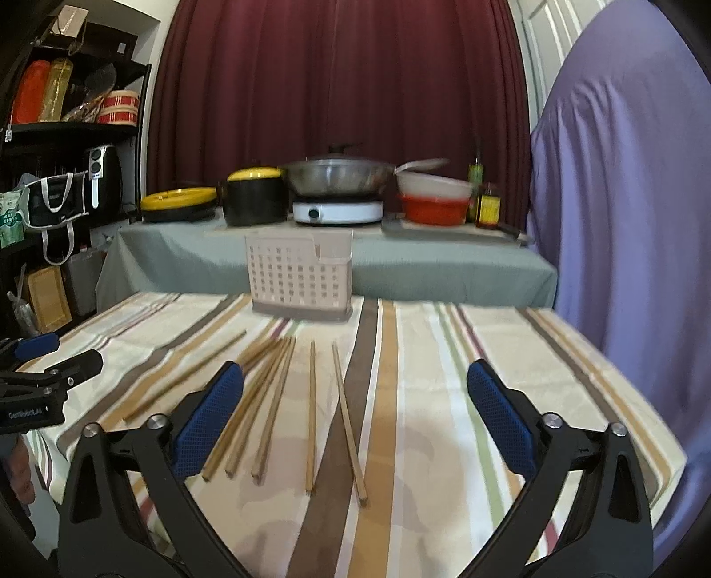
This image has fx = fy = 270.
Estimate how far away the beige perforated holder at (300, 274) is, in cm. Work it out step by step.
True size ≈ 14.9 cm
Opposite edges: (298, 232), (298, 319)
Size in pixels = 319 − 232 = 87 px
Depth = focal length × true size ÷ size in pixels = 270 × 14.9 ÷ 87 = 46.2 cm
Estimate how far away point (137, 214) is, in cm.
93.3
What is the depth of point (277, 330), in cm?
42.9
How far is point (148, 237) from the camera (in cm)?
66.6
